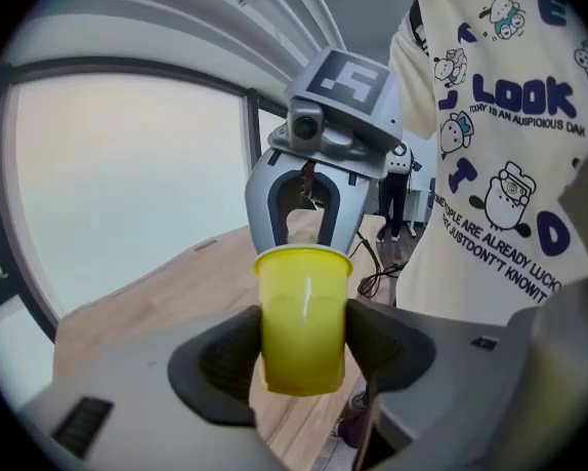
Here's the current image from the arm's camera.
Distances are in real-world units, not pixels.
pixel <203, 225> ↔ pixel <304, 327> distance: 108.5 centimeters
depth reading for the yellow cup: 7.2 centimeters
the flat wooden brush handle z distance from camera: Not in the image
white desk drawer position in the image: Not in the image
